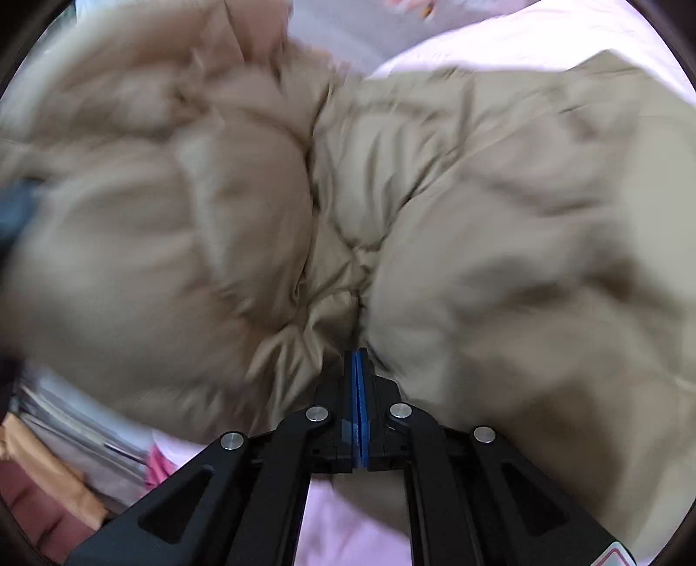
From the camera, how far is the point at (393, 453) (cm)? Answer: Around 6.4 cm
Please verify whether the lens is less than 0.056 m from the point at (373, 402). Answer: No
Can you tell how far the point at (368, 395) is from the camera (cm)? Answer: Around 8.5 cm
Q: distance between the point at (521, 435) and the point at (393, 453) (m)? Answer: Around 0.045 m
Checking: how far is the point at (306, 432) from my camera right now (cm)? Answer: Around 6.8 cm
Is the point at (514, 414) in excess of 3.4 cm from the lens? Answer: Yes
